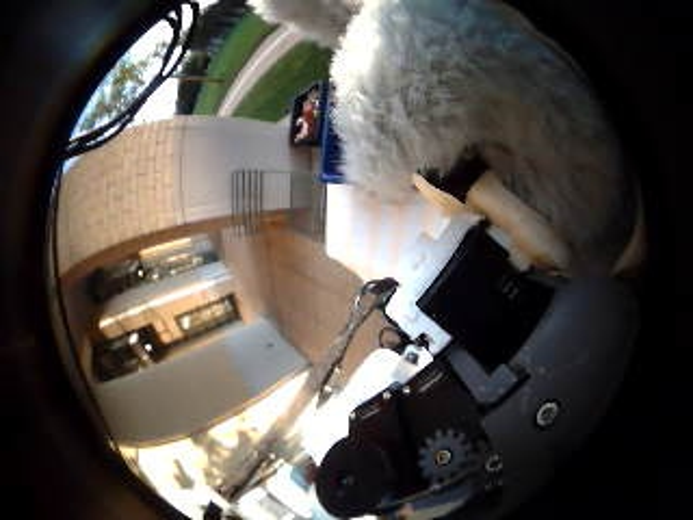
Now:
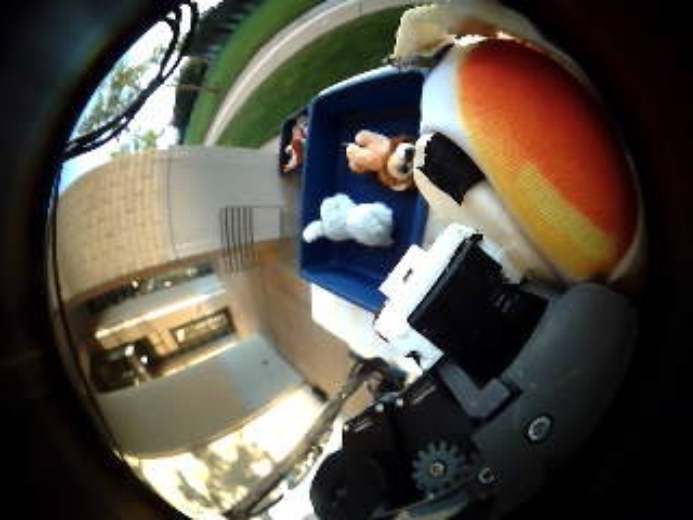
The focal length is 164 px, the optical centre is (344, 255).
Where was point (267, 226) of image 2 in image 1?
[278, 193]
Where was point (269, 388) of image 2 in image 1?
[273, 371]
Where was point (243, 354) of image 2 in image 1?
[247, 338]
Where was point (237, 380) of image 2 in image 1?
[240, 363]
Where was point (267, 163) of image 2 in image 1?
[279, 134]
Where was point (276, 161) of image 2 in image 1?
[287, 132]
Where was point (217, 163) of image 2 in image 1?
[231, 131]
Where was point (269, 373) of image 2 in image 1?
[273, 355]
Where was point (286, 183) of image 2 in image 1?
[297, 152]
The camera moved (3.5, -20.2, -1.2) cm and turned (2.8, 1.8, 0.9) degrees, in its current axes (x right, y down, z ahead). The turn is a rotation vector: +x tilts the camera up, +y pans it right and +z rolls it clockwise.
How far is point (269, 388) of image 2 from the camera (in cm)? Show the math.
Same point in image 1: (273, 371)
Lens distortion: too large to triangulate
Depth ≈ 244.9 cm
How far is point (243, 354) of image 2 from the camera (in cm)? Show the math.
Same point in image 1: (247, 338)
Lens distortion: too large to triangulate
Depth ≈ 314.0 cm
